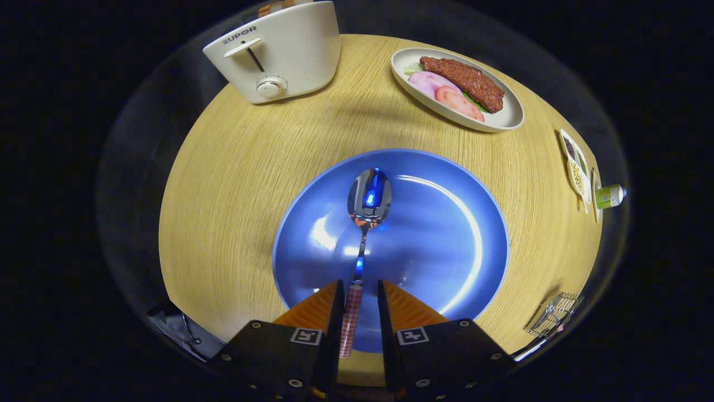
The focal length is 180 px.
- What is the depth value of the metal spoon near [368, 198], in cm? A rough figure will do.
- roughly 14cm
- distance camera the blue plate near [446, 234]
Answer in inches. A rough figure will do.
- roughly 6in
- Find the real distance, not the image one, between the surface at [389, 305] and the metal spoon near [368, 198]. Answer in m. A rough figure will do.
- roughly 0.09m
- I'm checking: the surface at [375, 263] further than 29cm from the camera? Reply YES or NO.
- NO
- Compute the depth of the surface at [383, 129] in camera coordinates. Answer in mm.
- roughly 170mm
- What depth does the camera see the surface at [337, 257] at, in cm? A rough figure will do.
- roughly 15cm
